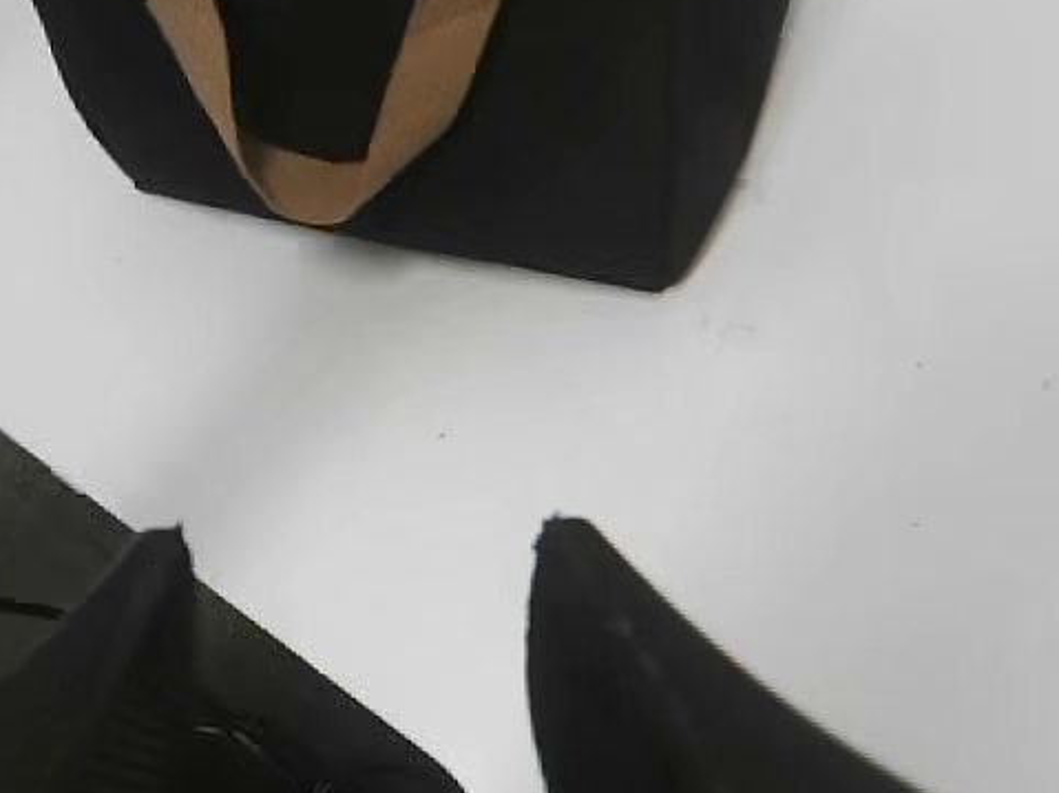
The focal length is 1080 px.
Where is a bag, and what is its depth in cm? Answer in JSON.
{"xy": [489, 78], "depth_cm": 33.5}
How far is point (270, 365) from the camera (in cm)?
43.5
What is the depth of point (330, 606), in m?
0.393
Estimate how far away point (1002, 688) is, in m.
0.324
